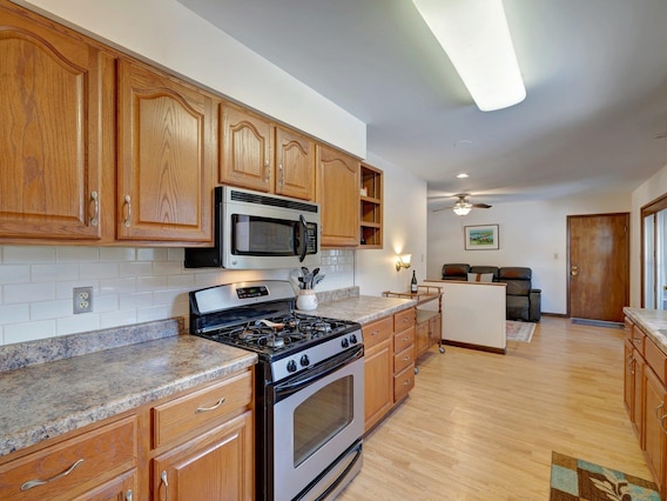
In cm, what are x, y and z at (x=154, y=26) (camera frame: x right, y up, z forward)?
(-75, 93, 135)

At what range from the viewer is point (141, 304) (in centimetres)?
160

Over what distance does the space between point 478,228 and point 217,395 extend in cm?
726

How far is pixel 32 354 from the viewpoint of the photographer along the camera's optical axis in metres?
1.24

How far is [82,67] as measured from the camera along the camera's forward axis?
1166mm

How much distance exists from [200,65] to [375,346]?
1.97 metres

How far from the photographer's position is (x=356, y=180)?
8.85ft

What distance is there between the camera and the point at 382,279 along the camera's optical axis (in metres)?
3.80

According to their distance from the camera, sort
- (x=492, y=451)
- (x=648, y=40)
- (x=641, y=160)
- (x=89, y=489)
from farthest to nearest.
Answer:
(x=641, y=160), (x=492, y=451), (x=648, y=40), (x=89, y=489)

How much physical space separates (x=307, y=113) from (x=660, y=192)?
15.4 feet

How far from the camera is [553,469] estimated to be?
2.05 metres

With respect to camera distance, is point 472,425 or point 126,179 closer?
point 126,179

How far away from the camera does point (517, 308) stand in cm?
621

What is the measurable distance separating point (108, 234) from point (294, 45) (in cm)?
130

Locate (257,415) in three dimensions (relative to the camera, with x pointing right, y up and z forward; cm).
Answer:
(-33, -71, 141)

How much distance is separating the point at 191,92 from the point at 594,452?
3.27 metres

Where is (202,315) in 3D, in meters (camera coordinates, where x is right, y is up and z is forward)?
(-0.70, -0.35, 1.73)

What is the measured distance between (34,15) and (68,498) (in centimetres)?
148

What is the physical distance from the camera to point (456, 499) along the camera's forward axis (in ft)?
5.90

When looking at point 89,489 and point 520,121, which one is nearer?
point 89,489

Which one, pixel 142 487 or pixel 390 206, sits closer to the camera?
pixel 142 487

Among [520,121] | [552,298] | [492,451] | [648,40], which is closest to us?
[648,40]

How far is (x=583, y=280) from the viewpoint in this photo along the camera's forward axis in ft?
20.9
